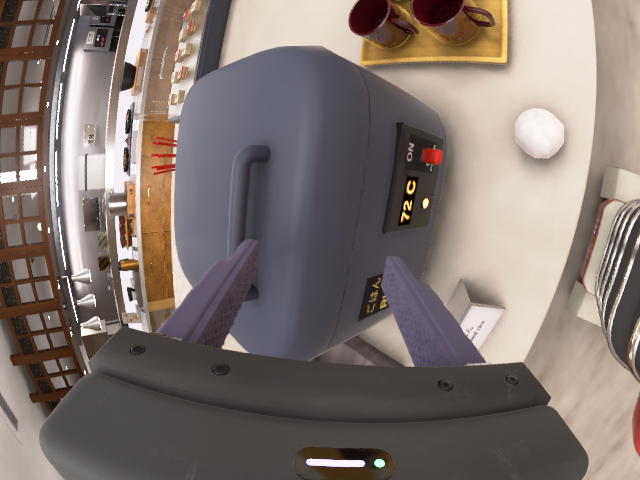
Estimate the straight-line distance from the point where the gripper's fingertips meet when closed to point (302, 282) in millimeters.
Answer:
34

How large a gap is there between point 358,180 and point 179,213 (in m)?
0.291

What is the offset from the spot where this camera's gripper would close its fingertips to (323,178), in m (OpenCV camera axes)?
(0.001, -0.061, 0.004)

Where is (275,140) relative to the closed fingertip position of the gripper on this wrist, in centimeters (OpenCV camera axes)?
(-3.5, -9.2, 0.8)

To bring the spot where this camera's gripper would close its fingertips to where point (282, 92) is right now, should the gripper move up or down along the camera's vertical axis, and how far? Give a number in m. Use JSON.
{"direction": "up", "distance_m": 0.129}

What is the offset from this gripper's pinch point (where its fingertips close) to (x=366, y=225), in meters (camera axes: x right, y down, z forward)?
(0.039, -0.029, 0.050)

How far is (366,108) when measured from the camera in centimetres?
21.9

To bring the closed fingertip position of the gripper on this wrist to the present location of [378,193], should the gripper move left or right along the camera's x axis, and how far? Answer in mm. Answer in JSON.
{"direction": "right", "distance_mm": 50}

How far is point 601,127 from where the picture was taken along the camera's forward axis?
0.671 metres

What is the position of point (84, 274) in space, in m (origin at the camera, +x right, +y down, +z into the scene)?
(-2.414, 0.354, 2.383)

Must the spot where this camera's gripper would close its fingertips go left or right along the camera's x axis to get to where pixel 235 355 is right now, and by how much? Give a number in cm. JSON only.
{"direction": "left", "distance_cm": 2.4}

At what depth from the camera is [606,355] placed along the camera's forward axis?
703 mm

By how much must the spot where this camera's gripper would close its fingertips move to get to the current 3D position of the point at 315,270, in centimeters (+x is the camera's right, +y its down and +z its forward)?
(-0.5, 0.7, 2.7)

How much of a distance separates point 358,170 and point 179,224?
0.299m

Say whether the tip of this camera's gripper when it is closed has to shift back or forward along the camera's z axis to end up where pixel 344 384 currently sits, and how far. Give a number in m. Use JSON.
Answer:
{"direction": "back", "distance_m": 0.140}

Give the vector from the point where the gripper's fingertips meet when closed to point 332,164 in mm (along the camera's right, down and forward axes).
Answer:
(8, -71, 3)

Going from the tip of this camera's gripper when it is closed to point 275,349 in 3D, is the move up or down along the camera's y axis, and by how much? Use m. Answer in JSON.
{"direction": "down", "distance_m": 0.084}

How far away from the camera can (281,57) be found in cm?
21.0

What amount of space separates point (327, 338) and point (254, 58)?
276mm

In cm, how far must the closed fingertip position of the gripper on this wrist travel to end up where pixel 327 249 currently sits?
2.7
